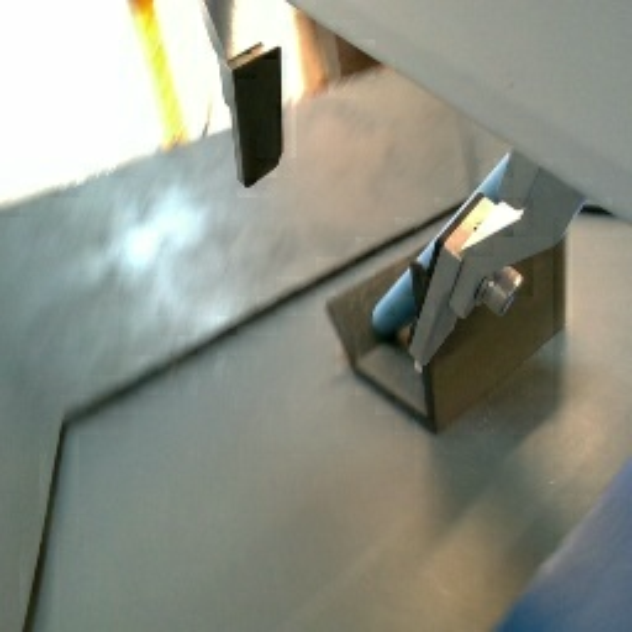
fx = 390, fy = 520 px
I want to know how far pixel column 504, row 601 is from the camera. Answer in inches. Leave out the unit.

5.5

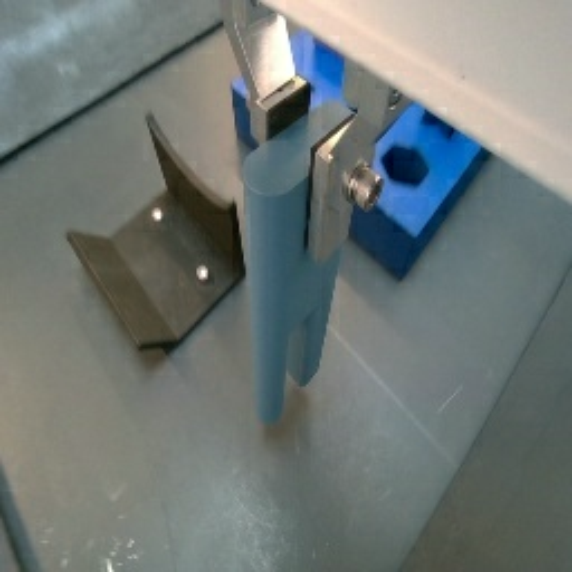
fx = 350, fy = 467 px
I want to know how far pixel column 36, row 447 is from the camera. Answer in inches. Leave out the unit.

10.5

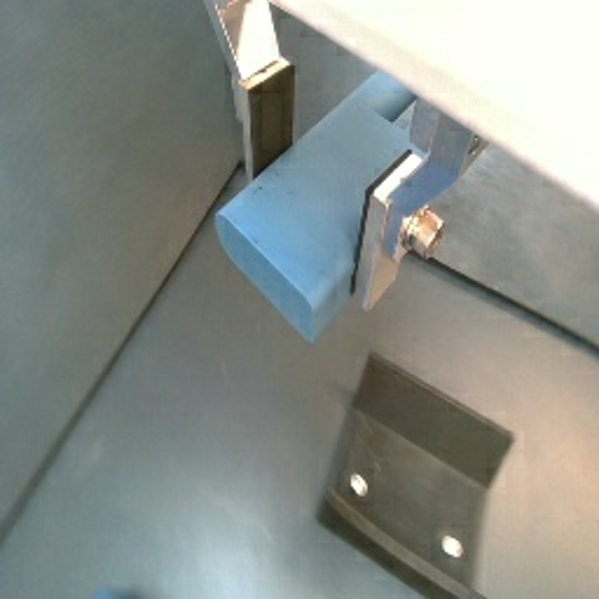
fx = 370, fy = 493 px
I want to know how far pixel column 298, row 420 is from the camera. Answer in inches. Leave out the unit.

12.6

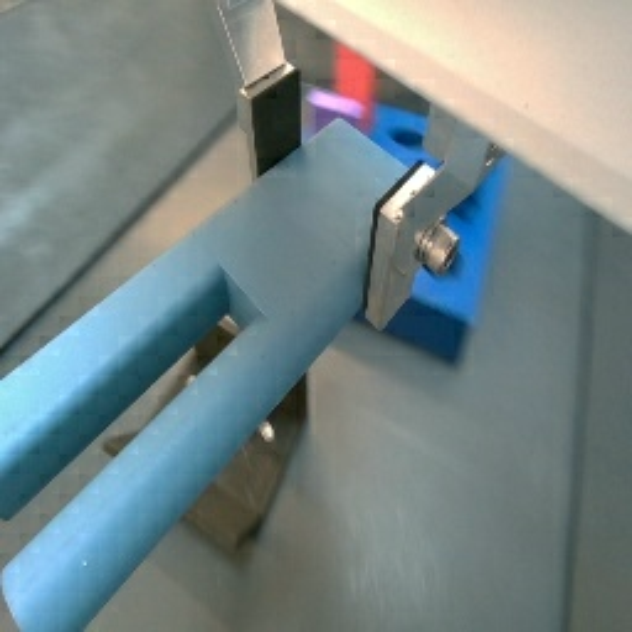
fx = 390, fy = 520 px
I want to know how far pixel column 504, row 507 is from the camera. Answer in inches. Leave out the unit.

11.6

